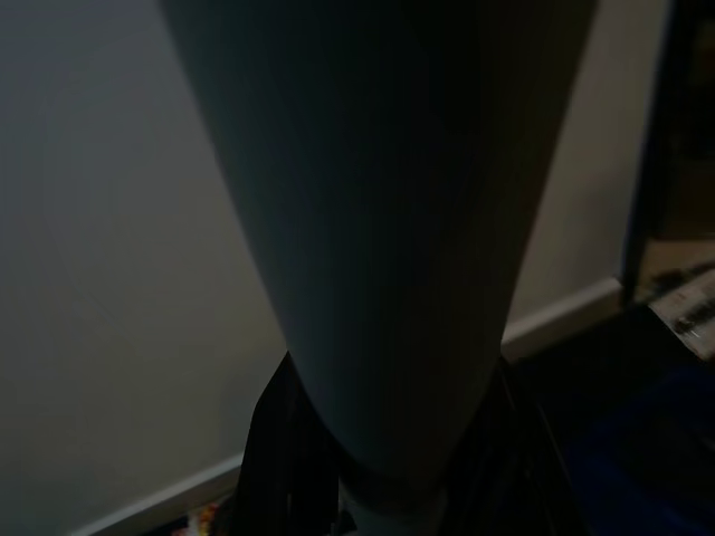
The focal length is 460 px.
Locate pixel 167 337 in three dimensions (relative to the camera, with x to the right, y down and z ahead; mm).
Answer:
(-199, 71, 465)

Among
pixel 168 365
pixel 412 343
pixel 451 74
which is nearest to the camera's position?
pixel 451 74

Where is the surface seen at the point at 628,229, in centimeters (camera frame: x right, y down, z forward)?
(35.5, -5.3, 58.9)

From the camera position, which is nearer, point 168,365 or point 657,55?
point 657,55

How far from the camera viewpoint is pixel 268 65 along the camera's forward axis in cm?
6.3

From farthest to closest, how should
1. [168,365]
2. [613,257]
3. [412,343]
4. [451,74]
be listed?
1. [613,257]
2. [168,365]
3. [412,343]
4. [451,74]

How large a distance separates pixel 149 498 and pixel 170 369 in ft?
1.154

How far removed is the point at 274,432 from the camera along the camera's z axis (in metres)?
0.068

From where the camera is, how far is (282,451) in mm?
65

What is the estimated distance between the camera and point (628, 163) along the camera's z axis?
49.9 cm

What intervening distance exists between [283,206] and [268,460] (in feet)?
0.131

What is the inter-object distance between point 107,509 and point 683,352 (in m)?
0.910

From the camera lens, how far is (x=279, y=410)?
7.1 centimetres

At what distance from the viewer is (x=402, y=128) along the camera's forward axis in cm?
3.7

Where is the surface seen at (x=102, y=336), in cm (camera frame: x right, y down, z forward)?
(-25.1, 6.6, 43.8)

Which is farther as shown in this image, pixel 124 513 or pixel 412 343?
pixel 124 513

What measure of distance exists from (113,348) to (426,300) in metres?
0.484

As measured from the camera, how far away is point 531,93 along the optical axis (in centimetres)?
3.9

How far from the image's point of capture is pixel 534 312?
67.4 centimetres

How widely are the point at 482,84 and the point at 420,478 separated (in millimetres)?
59

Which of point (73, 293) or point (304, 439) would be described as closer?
point (304, 439)

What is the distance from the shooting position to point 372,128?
0.037 m
